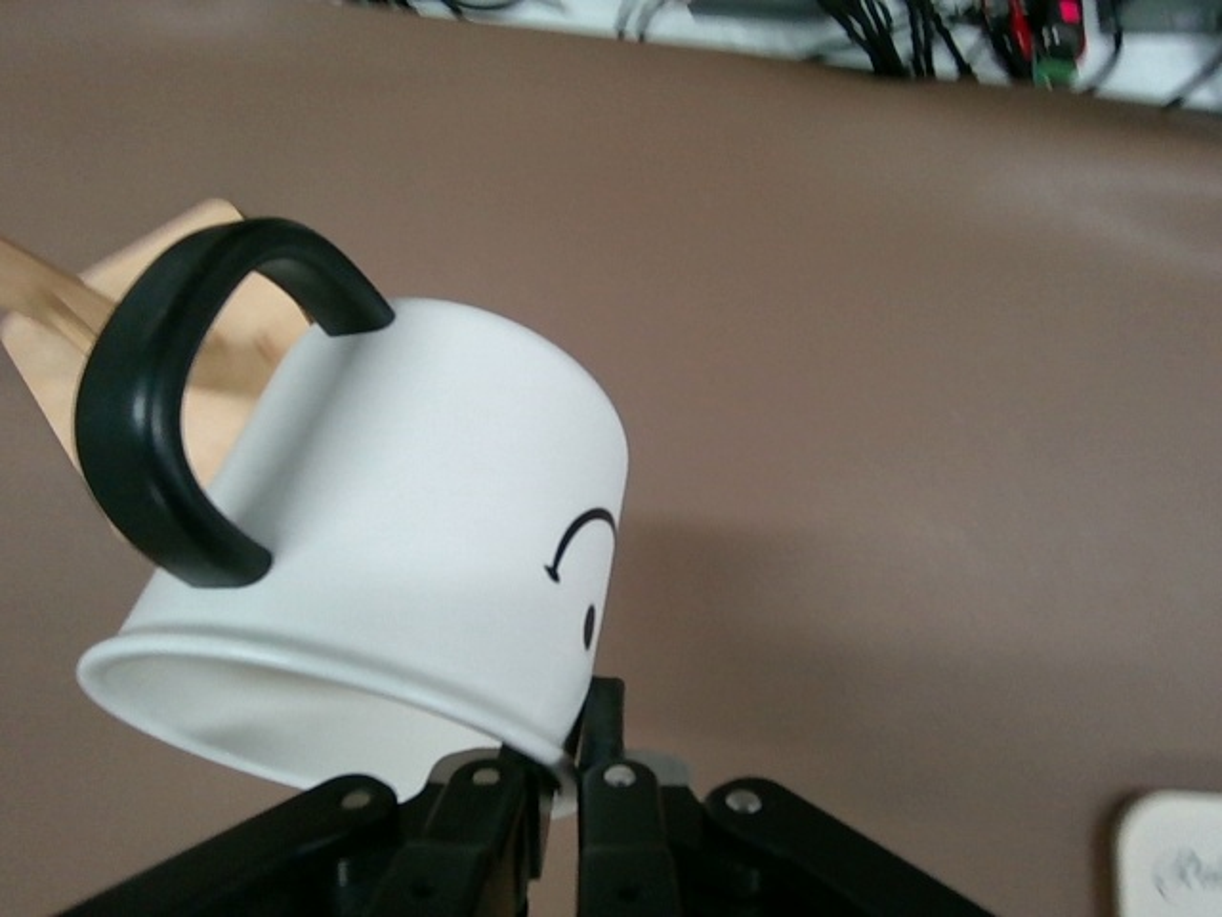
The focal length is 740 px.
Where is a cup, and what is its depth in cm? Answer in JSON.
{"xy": [375, 600], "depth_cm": 11.6}
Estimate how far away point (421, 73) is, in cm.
48.7
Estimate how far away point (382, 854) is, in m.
0.108
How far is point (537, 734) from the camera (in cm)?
13.0
